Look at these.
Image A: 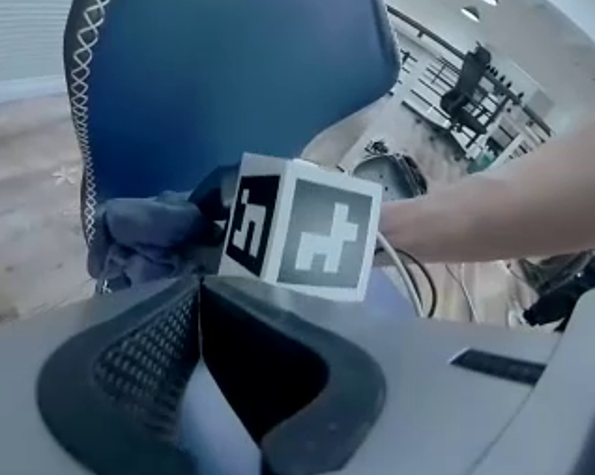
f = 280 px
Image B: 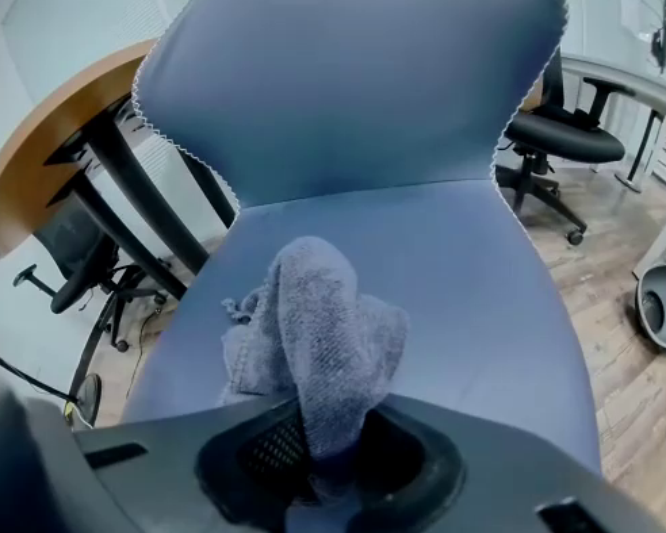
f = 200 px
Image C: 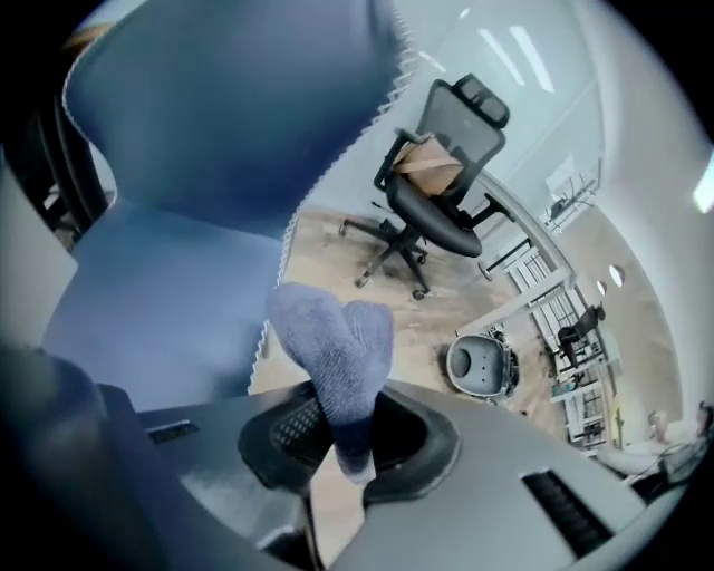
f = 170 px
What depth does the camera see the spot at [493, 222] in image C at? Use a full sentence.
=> The camera's distance to the spot at [493, 222] in image C comes out to 1.4 m.
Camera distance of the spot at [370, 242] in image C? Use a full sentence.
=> The camera is separated from the spot at [370, 242] in image C by 1.0 m.
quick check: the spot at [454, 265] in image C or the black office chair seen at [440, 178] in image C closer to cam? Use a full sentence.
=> Of the spot at [454, 265] in image C and the black office chair seen at [440, 178] in image C, nearest the camera position is the black office chair seen at [440, 178] in image C.
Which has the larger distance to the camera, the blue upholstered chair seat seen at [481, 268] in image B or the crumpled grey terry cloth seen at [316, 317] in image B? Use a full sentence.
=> Checking the blue upholstered chair seat seen at [481, 268] in image B against the crumpled grey terry cloth seen at [316, 317] in image B, the farther from the camera turns out to be the blue upholstered chair seat.
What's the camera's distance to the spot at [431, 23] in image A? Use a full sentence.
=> From the lens, the spot at [431, 23] in image A is about 3.4 m away.
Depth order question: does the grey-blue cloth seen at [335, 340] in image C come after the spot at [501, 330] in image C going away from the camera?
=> no
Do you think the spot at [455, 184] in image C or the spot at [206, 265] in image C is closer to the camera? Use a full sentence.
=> In the comparison between the spot at [455, 184] in image C and the spot at [206, 265] in image C, the closer to the camera is the spot at [206, 265] in image C.
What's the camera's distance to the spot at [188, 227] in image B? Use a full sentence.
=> The picture puts the spot at [188, 227] in image B at a depth of 1.2 m.
